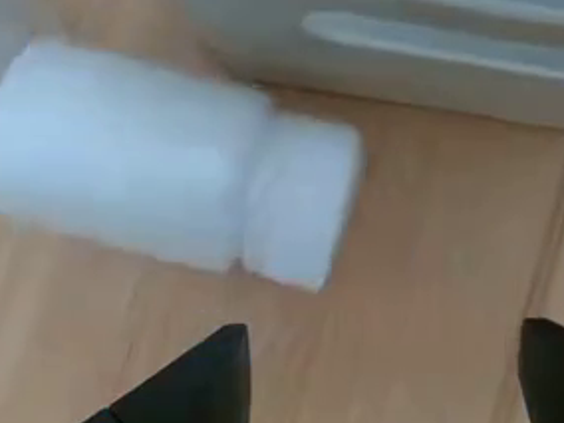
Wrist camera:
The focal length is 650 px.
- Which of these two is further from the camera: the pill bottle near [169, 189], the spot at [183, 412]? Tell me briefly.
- The farther one is the pill bottle near [169, 189].
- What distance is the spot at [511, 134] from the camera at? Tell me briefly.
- Maybe 16.2 centimeters.
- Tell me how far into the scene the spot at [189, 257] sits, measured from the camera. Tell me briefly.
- Around 13.1 centimeters.
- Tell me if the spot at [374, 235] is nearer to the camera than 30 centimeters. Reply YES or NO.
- YES
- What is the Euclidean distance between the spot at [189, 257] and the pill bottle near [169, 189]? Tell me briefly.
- My estimate is 1.6 centimeters.
